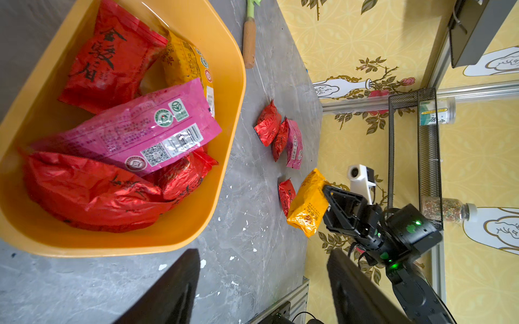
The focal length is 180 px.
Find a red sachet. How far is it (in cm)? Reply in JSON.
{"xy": [116, 56], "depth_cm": 15.2}
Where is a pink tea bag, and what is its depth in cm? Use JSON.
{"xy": [294, 145], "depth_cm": 49.5}
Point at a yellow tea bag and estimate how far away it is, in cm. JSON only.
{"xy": [309, 206], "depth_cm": 31.1}
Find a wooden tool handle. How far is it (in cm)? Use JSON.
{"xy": [249, 27], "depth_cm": 34.5}
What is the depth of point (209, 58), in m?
0.262
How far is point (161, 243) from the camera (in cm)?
16.6
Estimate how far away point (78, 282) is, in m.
0.167
